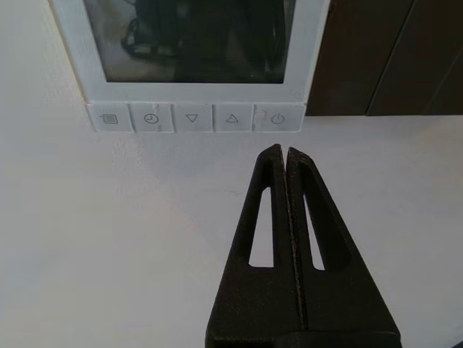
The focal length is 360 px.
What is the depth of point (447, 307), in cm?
38.1
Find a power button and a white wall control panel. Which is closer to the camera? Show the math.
Power button: pixel (278, 118), depth ≈ 14.6 cm
White wall control panel: pixel (310, 31), depth ≈ 11.8 cm
Comparison: 11.8 < 14.6
Closer to the camera: white wall control panel
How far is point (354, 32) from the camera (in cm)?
12.5
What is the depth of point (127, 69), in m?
0.123
